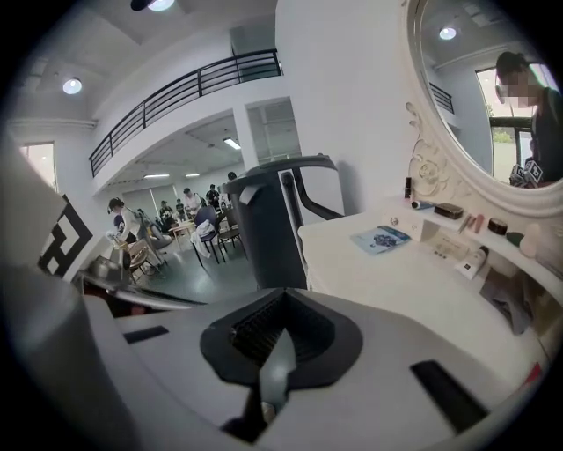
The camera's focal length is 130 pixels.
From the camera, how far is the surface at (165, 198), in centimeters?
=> It's roughly 379.0 cm from the lens.
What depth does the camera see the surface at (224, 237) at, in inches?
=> Roughly 73.9 in.
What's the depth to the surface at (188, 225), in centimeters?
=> Maybe 298.9 cm.
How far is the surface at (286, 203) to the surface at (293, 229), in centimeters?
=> roughly 14.4 cm
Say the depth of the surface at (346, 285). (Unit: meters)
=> Estimated at 0.238 m.
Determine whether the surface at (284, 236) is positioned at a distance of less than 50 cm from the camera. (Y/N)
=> N
